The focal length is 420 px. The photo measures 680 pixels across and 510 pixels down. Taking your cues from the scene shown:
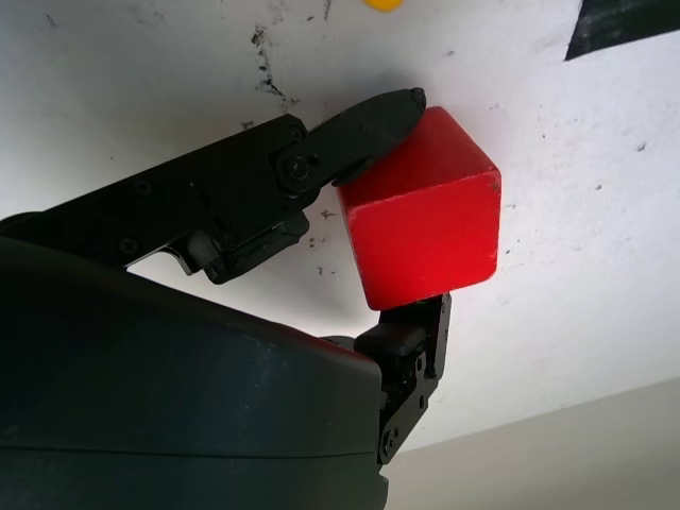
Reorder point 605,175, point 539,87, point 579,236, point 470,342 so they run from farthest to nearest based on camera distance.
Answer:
point 470,342 → point 579,236 → point 605,175 → point 539,87

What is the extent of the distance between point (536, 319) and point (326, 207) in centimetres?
23.5

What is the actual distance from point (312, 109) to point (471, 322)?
22.2cm

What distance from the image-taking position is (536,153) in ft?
0.61

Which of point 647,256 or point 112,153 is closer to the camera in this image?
point 112,153

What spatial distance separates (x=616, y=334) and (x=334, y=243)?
0.36 m

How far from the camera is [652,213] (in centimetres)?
25.1

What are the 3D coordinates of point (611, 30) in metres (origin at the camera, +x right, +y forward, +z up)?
(0.093, 0.147, 0.080)

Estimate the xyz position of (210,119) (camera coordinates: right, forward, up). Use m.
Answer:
(-0.046, 0.139, 0.046)

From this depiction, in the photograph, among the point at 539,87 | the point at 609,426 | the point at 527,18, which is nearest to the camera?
the point at 527,18

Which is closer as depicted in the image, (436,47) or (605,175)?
(436,47)

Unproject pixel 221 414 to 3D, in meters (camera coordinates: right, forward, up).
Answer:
(-0.019, 0.062, -0.024)

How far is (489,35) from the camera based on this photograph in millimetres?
138

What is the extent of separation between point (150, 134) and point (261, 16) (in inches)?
2.13

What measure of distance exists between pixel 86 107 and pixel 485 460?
35.02 inches

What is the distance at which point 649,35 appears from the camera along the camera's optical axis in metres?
0.15

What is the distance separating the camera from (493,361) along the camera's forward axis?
0.40 m

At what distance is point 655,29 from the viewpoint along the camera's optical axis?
15.0cm

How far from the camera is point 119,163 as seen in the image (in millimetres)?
145

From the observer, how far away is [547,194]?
212 millimetres

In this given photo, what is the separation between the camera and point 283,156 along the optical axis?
8.8 cm

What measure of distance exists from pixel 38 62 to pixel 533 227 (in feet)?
0.74

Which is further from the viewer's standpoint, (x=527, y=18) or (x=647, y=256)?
(x=647, y=256)
